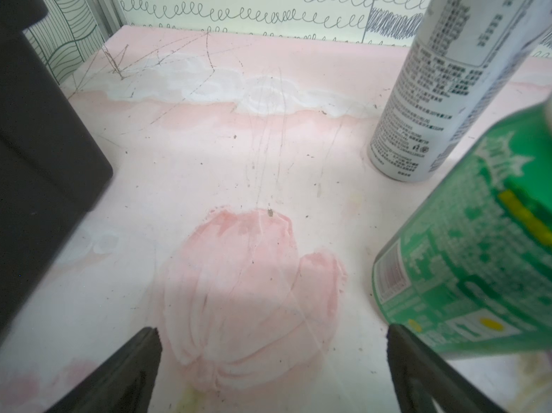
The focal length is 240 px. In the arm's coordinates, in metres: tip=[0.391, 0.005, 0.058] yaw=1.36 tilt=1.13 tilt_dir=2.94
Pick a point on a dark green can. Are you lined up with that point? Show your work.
Dark green can: at (494, 271)
Spot straight below the gripper: (273, 356)
Error right in the image ≈ 0.065 m
Error up in the image ≈ 0.010 m
Image right, in the arm's axes = (cos(yaw), sin(yaw)) = (cos(1.36), sin(1.36)) = (0.209, 0.978)
Image up, in the arm's axes = (-sin(yaw), cos(yaw)) = (-0.978, 0.209)
Move = error right * image right + error up * image up = 0.065 * (0.209, 0.978) + 0.010 * (-0.978, 0.209) = (0.004, 0.066) m
Goal = tip + move = (0.391, 0.005) + (0.004, 0.066) = (0.395, 0.071) m
Distance to move = sqrt(0.004^2 + 0.066^2) = 0.066 m
Lined up (within 0.02 m)? 0.066 >= 0.02, so no
